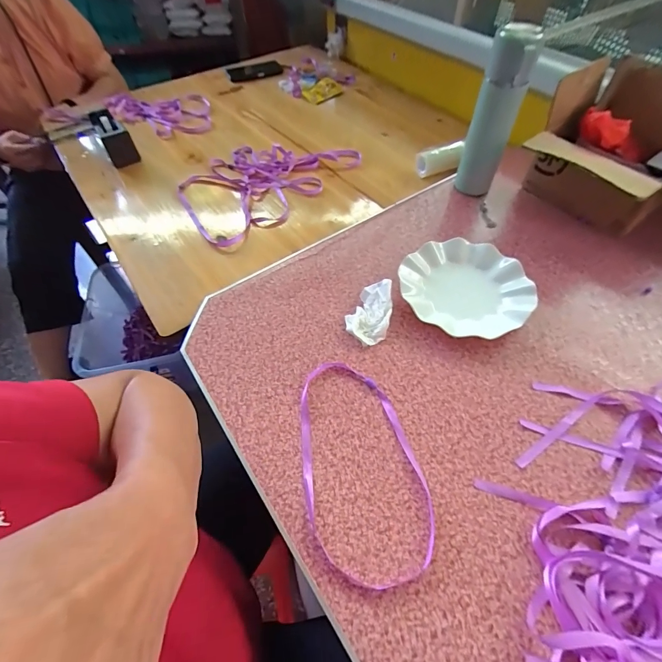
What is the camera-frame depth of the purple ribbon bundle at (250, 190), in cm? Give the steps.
Edge pixels: (197, 230), (355, 150)
Physical size across the view ~ 38.7 cm
Apparent size = sqrt((355 - 197)**2 + (230 - 150)**2) = 177 px
Focal length ~ 360 px
Distance from the camera = focal length * physical size / apparent size = 360 * 38.7 / 177 = 78.7 cm
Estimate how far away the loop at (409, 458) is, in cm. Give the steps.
Edge pixels: (323, 363), (397, 587)
Physical size across the view ~ 26.8 cm
Apparent size = sqrt((397 - 323)**2 + (587 - 363)**2) = 236 px
Distance from the camera = focal length * physical size / apparent size = 360 * 26.8 / 236 = 40.9 cm
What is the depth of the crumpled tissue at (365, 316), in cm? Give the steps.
Edge pixels: (391, 280), (354, 336)
Physical size across the view ~ 9.6 cm
Apparent size = sqrt((391 - 354)**2 + (336 - 280)**2) = 67 px
Distance from the camera = focal length * physical size / apparent size = 360 * 9.6 / 67 = 51.6 cm
